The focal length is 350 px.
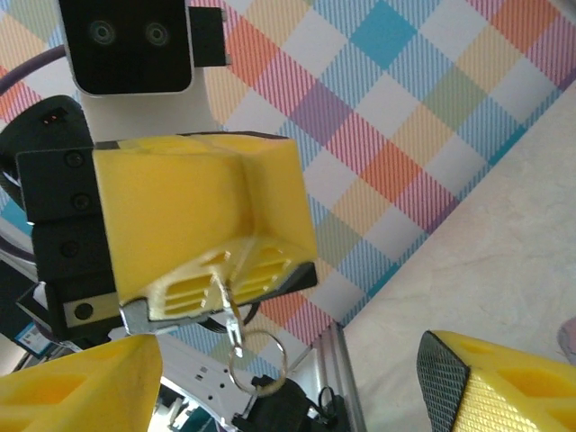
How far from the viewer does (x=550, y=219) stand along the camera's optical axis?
424 mm

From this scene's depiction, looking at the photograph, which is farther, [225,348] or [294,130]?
[225,348]

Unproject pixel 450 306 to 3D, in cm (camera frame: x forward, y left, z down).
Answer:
(47.2, -22.4, 12.0)

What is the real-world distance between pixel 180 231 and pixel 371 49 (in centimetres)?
67.2

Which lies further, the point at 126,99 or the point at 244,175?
the point at 126,99

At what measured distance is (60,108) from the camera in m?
0.191

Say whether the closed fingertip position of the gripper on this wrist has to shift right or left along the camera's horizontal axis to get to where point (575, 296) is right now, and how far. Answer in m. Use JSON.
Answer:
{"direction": "right", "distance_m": 0.276}

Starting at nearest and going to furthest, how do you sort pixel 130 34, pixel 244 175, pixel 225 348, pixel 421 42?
pixel 244 175, pixel 130 34, pixel 421 42, pixel 225 348

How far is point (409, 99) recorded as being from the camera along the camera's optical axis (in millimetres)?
654

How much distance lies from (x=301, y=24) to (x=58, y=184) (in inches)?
24.48

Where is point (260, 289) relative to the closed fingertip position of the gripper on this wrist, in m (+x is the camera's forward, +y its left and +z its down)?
(0.010, 0.008, -0.014)

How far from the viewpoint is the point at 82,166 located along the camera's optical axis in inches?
4.79

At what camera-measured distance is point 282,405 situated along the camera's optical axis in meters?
0.413

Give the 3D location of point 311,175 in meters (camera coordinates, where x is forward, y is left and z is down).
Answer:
(0.687, -0.054, -0.082)

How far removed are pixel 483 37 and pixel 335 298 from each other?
565 millimetres

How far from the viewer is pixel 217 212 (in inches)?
2.51

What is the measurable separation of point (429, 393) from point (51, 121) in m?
0.209

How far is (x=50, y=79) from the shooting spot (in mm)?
619

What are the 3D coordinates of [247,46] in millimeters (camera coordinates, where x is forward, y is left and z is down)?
(639, 65, -311)

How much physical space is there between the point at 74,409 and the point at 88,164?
0.088 meters

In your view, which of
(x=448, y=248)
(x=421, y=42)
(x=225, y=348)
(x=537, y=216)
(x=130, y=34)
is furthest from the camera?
(x=225, y=348)

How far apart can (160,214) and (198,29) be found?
101mm

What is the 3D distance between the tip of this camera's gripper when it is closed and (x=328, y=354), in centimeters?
62.9

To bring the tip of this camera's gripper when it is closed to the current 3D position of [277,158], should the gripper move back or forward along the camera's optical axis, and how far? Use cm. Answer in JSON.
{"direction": "back", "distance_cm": 1.9}

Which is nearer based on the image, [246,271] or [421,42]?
[246,271]

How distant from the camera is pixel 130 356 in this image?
0.078 m

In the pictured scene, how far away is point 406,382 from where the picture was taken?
1.466 feet
